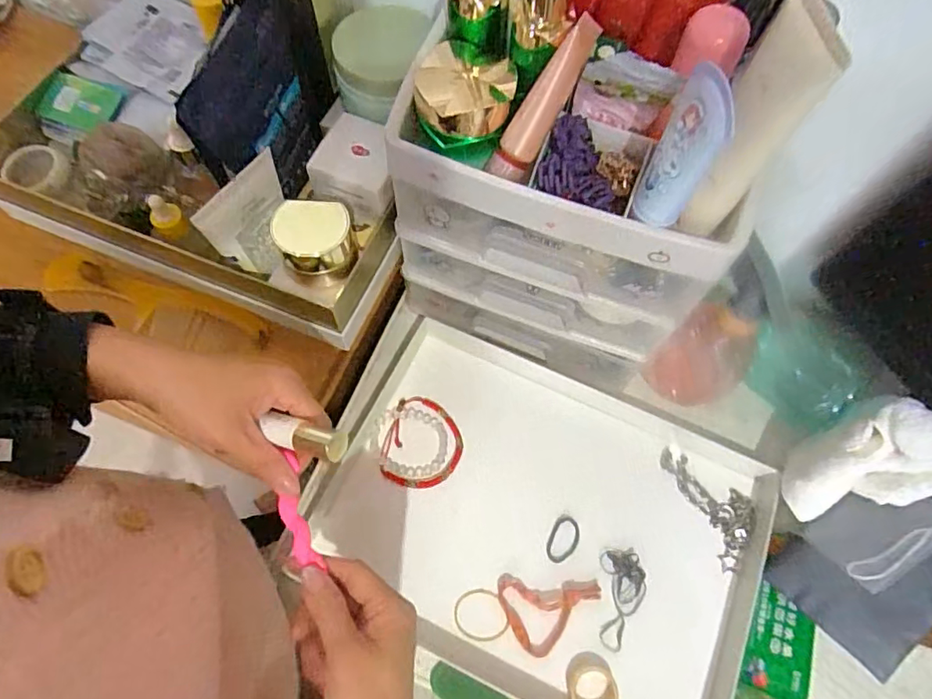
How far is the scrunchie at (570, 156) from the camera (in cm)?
33.9
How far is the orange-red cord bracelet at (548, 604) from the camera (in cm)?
44.4
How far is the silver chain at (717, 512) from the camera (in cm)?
48.7
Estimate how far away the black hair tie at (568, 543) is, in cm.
46.7
